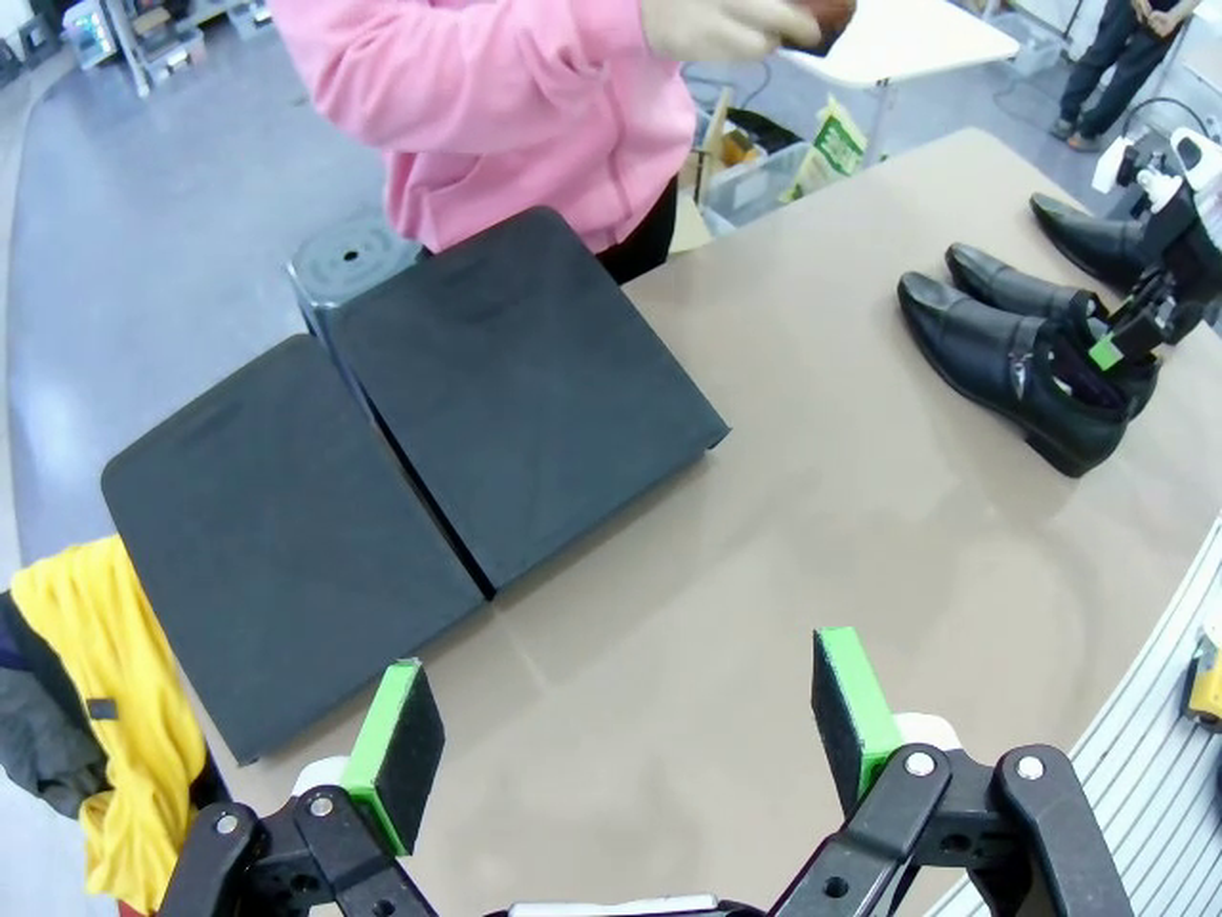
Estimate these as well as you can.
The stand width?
21.2 cm
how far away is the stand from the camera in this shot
51.1 cm
